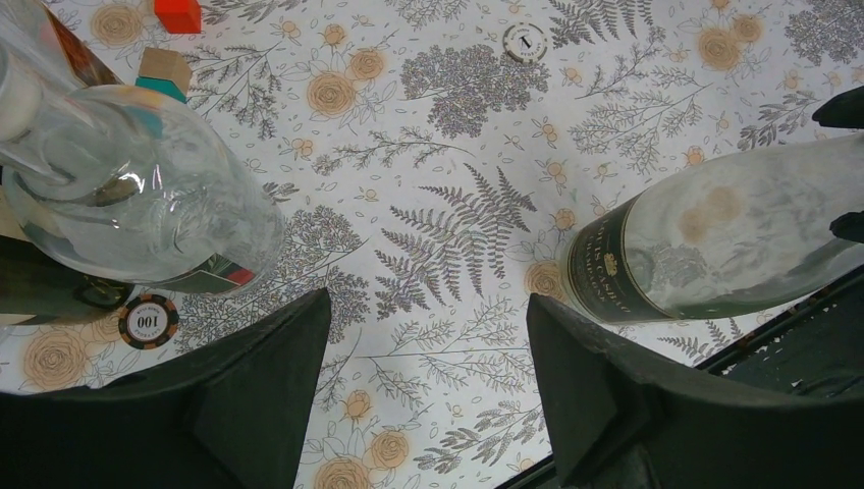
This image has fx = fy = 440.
Input: Relative to where the open-necked wine bottle at pixel (739, 234) is, is the poker chip at pixel (148, 315) farther from the lens or closer to it?
Output: farther
Input: Move the poker chip at pixel (148, 315), not the camera: which way, horizontally, gets it centred in the image?
Output: right
Input: Toward the poker chip at pixel (148, 315): must the open-necked wine bottle at pixel (739, 234) shift left or right in the frame?
Output: left
Input: The poker chip at pixel (148, 315) remains still. In the picture, must the open-necked wine bottle at pixel (739, 234) travel down or up to get to it?
Output: down
